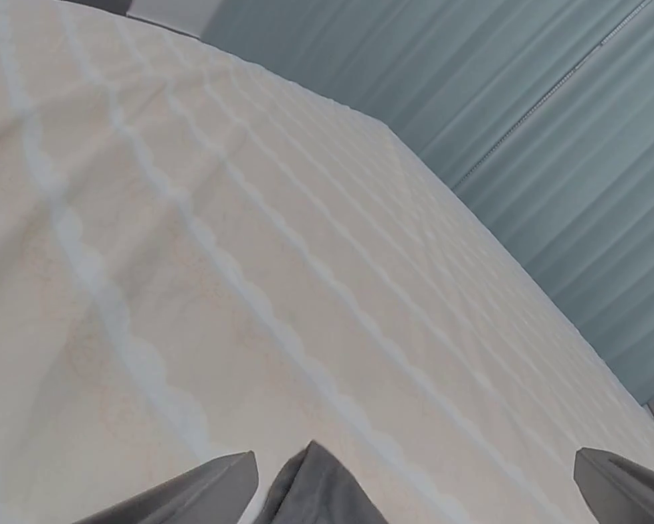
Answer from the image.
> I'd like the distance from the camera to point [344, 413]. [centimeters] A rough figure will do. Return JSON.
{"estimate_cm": 18}
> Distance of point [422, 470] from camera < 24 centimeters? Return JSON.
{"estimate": true}
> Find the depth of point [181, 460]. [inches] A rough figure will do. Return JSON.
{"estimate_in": 5}
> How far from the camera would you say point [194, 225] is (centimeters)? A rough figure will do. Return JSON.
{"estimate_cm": 21}
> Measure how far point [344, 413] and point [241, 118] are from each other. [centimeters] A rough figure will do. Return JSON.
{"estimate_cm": 33}
